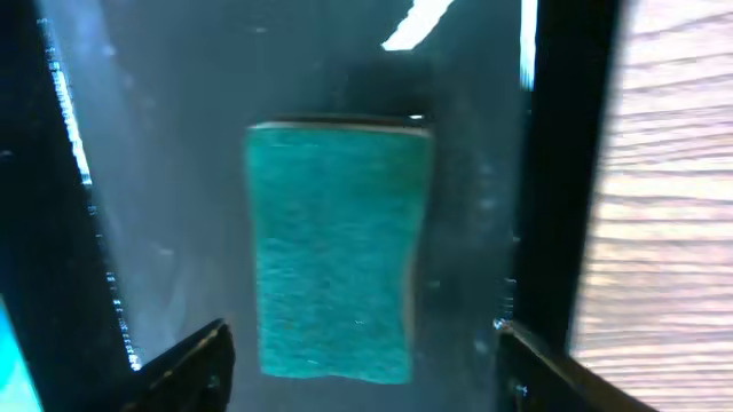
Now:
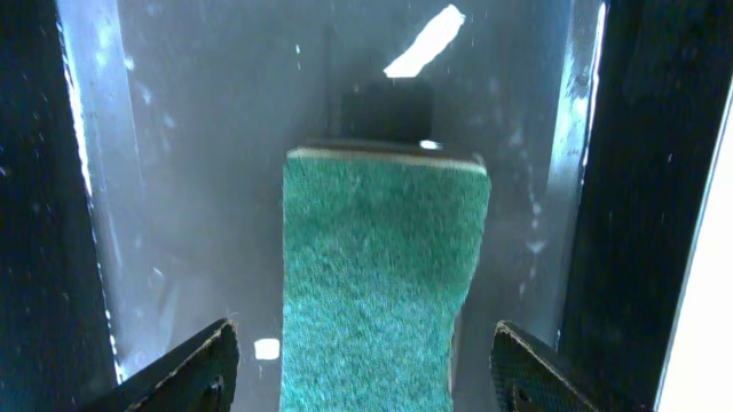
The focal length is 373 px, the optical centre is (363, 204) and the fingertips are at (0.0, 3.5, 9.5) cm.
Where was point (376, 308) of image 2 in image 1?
[338, 261]
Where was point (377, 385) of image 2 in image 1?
[343, 327]
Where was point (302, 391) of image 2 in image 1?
[279, 335]
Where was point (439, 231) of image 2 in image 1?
[387, 190]
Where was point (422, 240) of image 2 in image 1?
[373, 198]
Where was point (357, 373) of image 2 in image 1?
[325, 319]
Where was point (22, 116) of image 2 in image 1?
[15, 104]
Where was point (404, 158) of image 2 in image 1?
[354, 126]
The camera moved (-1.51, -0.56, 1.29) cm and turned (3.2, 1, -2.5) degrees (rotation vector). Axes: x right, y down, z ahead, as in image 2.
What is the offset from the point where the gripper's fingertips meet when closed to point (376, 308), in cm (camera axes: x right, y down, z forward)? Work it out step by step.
Same point in image 1: (338, 261)
Lens distortion: small
Without the rotation = (338, 261) rotated by (-3.2, -1, 2.5) degrees = (328, 281)
Shift in x = 328 - 376 = -48 px
Pixels from centre = 328 - 363 = -35 px
Depth = (focal length × move right - pixels from centre × move ahead) / shift = (373 × (-1.51) - (-35) × 1.29) / (-48) = (-563.23 - (-45.15)) / (-48) = -518.08 / (-48) = 10.8 cm
Right of the camera = (x - centre x) × depth / focal length = (376 - 363) × 10.8 / 373 = 0.4 cm
Down from the camera = (y - centre y) × depth / focal length = (308 - 204) × 10.8 / 373 = 3.0 cm
Offset = (right, down, depth) - fingertips = (0.4, 3.0, 10.8) - (0.0, 3.5, 9.5) = (0.4, -0.5, 1.3) cm
Between the fingers? maybe
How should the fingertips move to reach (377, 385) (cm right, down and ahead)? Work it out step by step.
Same point in image 1: (343, 327)
Lens distortion: small
Without the rotation = (343, 327) rotated by (-3.2, -1, 2.5) degrees = (330, 350)
Shift in x = 330 - 377 = -47 px
Pixels from centre = 330 - 363 = -33 px
Depth = (focal length × move right - pixels from centre × move ahead) / shift = (373 × (-1.51) - (-33) × 1.29) / (-47) = (-563.23 - (-42.57)) / (-47) = -520.66 / (-47) = 11.1 cm
Right of the camera = (x - centre x) × depth / focal length = (377 - 363) × 11.1 / 373 = 0.4 cm
Down from the camera = (y - centre y) × depth / focal length = (385 - 204) × 11.1 / 373 = 5.4 cm
Offset = (right, down, depth) - fingertips = (0.4, 5.4, 11.1) - (0.0, 3.5, 9.5) = (0.4, 1.9, 1.6) cm
Between the fingers? no
